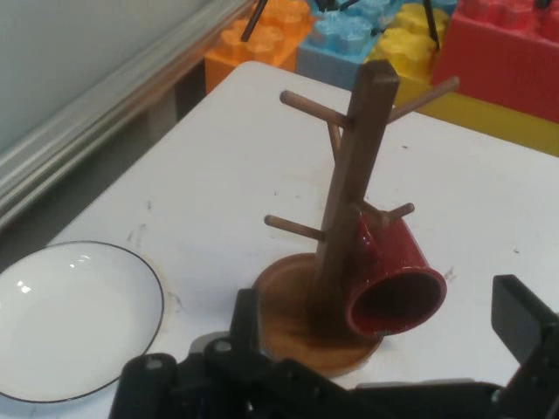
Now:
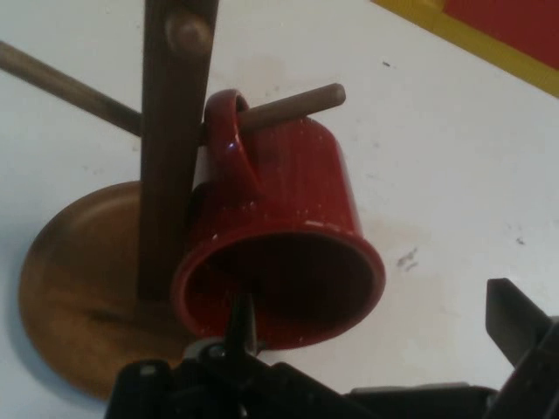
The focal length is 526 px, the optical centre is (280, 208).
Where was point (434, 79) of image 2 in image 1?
[440, 150]
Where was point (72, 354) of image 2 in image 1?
[287, 354]
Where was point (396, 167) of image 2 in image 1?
[429, 216]
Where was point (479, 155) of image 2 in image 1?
[480, 199]
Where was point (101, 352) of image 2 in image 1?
[301, 350]
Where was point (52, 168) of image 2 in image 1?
[232, 255]
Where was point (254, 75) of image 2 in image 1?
[325, 171]
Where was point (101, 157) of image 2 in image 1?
[256, 243]
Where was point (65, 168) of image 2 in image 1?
[239, 254]
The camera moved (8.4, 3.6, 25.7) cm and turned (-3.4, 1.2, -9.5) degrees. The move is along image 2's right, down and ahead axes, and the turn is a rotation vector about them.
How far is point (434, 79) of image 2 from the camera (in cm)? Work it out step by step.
In image 1: (440, 150)
Lens distortion: small
Without the rotation = (440, 150) rotated by (3.4, -1.2, 9.5) degrees = (439, 145)
Parallax in y = 145 - 79 = 66 px
Pixels from centre = 145 - 208 = -63 px
Depth = (focal length * move down - pixels from centre * move ahead) / parallax = (526 * 3.6 - (-63) * 25.7) / 66 = (1893.6 - (-1619.1)) / 66 = 3512.7 / 66 = 53.2 cm
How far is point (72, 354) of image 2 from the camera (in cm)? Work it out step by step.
In image 1: (287, 354)
Lens distortion: small
Without the rotation = (287, 354) rotated by (3.4, -1.2, 9.5) degrees = (255, 319)
Parallax in x = 255 - 72 = 183 px
Pixels from centre = 255 - 280 = -25 px
Depth = (focal length * move right - pixels from centre * move ahead) / parallax = (526 * 8.4 - (-25) * 25.7) / 183 = (4418.4 - (-642.5)) / 183 = 5060.9 / 183 = 27.7 cm
